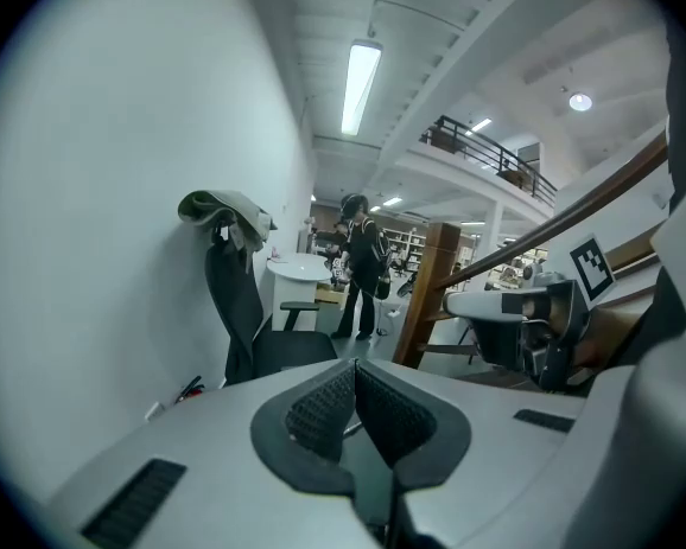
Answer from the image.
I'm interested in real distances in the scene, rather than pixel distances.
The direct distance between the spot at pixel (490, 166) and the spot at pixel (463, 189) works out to 0.9 m.
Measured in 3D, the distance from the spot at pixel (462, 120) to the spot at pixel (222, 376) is 4.8 m.
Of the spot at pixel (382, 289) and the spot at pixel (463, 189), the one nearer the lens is the spot at pixel (382, 289).
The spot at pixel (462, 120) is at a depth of 2.3 m.
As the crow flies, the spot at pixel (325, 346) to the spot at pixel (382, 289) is 1.1 m.
